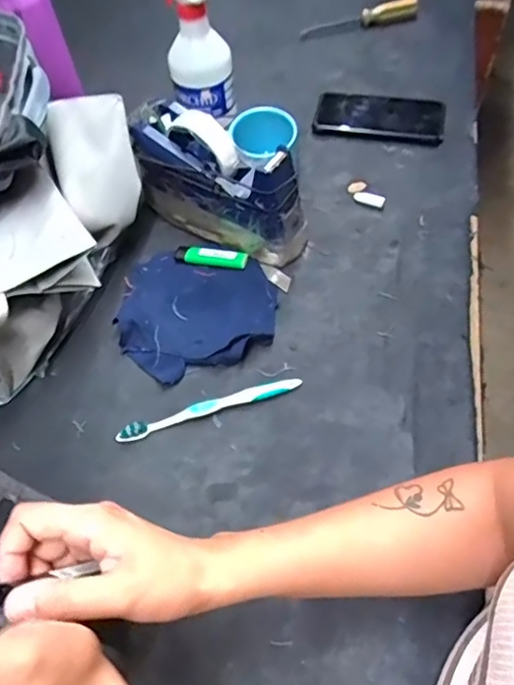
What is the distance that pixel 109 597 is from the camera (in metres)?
0.272

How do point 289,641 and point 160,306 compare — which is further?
point 160,306

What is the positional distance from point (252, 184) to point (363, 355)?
0.661 ft

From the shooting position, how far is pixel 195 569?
302 millimetres

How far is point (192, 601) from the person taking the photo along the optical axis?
0.298m

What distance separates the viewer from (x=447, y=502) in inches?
13.39

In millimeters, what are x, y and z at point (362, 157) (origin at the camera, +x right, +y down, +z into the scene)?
(135, -235, 711)

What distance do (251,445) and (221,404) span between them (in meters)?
0.049

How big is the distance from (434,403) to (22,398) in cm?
40.4

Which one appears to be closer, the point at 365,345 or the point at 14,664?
the point at 14,664

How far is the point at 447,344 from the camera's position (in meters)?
0.545

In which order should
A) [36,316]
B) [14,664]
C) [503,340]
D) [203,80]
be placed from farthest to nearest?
[503,340]
[203,80]
[36,316]
[14,664]

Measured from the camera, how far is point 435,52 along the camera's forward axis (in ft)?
2.525

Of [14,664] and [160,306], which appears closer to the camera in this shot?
[14,664]

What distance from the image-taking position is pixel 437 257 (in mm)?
607

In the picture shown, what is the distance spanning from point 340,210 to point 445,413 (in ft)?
0.940

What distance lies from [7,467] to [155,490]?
0.472 feet

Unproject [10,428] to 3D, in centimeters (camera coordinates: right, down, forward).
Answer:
(-23.9, 8.4, 53.0)

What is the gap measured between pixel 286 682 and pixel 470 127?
0.666m

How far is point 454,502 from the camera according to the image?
0.339 metres

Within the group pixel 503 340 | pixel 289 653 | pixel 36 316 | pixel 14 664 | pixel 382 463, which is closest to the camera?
pixel 14 664

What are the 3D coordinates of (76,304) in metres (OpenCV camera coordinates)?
(-0.190, -0.039, 0.583)

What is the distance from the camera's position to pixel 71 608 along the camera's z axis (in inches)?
10.28
